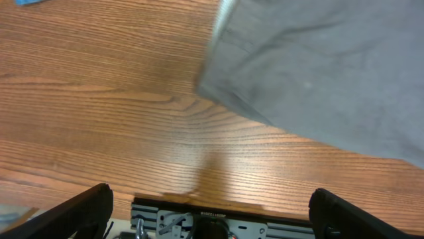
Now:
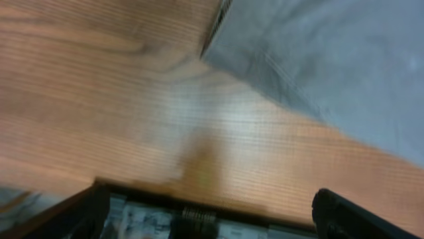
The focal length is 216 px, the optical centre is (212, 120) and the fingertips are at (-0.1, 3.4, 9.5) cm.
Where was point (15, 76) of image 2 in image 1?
[96, 123]
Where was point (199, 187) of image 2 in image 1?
[211, 193]
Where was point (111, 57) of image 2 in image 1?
[153, 105]
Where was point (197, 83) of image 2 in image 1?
[204, 115]
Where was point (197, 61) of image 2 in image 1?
[203, 101]
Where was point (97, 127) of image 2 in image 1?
[141, 152]
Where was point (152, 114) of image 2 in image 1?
[176, 138]
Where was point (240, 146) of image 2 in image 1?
[238, 155]
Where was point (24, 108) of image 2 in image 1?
[96, 144]
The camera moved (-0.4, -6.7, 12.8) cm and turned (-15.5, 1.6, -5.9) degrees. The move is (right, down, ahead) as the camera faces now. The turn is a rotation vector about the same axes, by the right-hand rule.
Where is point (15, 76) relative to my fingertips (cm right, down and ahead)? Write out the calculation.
In image 1: (96, 123)
Lens distortion: small
Without the rotation = (96, 123) rotated by (15.5, -1.6, 5.9) degrees = (86, 50)
Disparity in x = 86 - 15 = 71 px
Pixels from centre = 86 - 212 = -126 px
Depth = (focal length · move right - pixels from centre · move ahead) / disparity = (216 · (-0.4) - (-126) · 12.8) / 71 = (-86.4 - (-1612.8)) / 71 = 1526.4 / 71 = 21.5 cm
Right of the camera ≈ -19.9 cm
Down from the camera ≈ -4.4 cm
Offset = (right, down, depth) - fingertips = (-19.9, -4.4, 21.5) - (-0.1, 3.4, 9.5) = (-19.8, -7.8, 12.0) cm
Between the fingers? no
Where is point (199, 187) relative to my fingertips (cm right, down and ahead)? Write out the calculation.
In image 1: (211, 193)
Lens distortion: small
Without the rotation = (211, 193) rotated by (15.5, -1.6, 5.9) degrees = (201, 131)
Disparity in y = 131 - 187 = -56 px
Pixels from centre = 131 - 120 = 11 px
Depth = (focal length · move down - pixels from centre · move ahead) / disparity = (216 · (-6.7) - 11 · 12.8) / (-56) = (-1447.2 - 140.8) / (-56) = -1588 / (-56) = 28.4 cm
Right of the camera = (x - centre x) · depth / focal length = (199 - 212) · 28.4 / 216 = -1.7 cm
Down from the camera = (y - centre y) · depth / focal length = (187 - 120) · 28.4 / 216 = 8.8 cm
Offset = (right, down, depth) - fingertips = (-1.7, 8.8, 28.4) - (-0.1, 3.4, 9.5) = (-1.6, 5.4, 18.9) cm
Between the fingers? no
